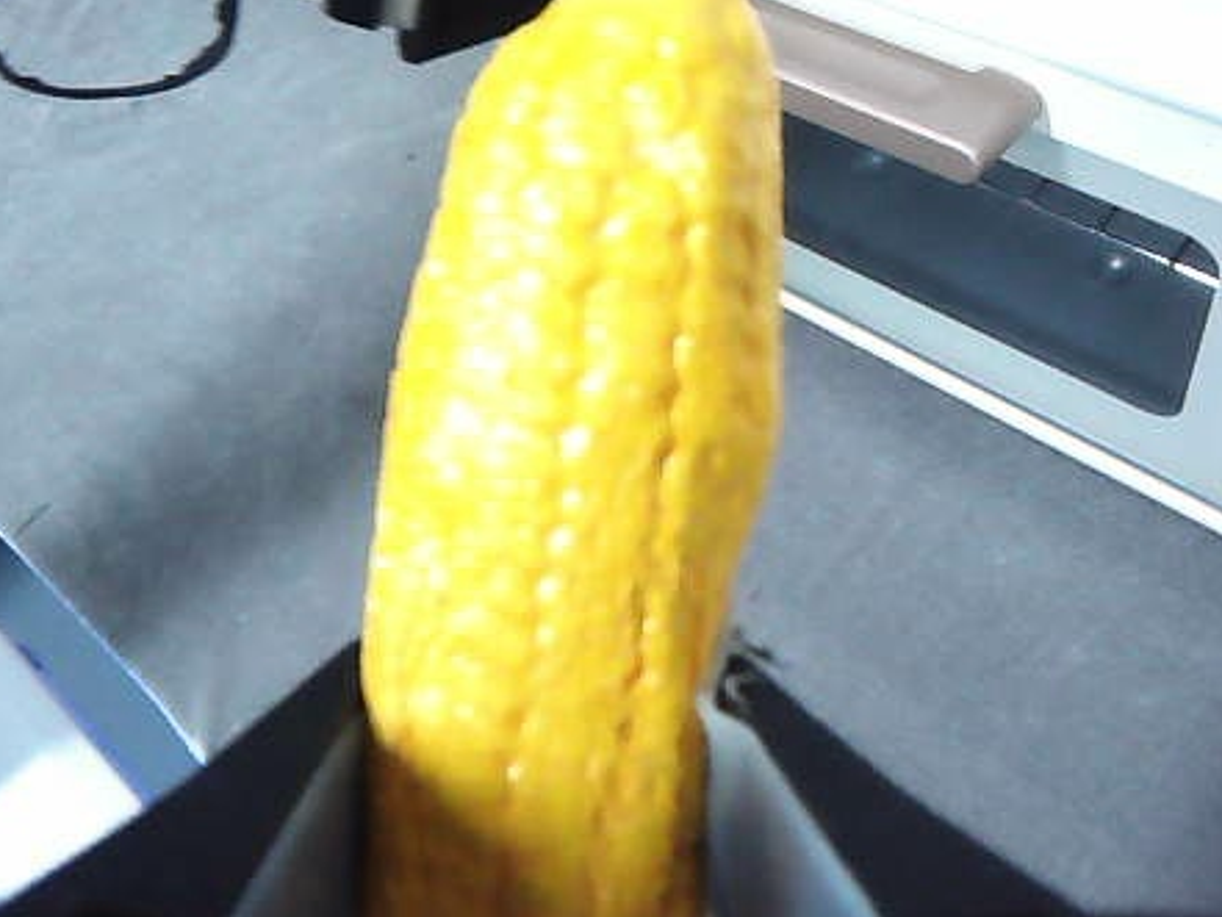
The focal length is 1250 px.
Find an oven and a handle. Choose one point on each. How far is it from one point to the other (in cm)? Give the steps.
Oven: at (1184, 325), depth ≈ 32.7 cm
Handle: at (893, 90), depth ≈ 29.8 cm
Gap in the image plane ≈ 9.9 cm
Depth gap = 32.7 − 29.8 = 2.9 cm
Distance = √(gap in the image plane² + depth gap²) = √(9.9² + 2.9²) = 10.3 cm
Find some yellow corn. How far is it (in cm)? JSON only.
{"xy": [574, 464], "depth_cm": 10.0}
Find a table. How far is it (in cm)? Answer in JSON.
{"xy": [187, 242], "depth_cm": 61.5}
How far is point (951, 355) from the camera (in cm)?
42.3
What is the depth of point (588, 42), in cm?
10.3
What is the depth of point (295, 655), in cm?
48.7
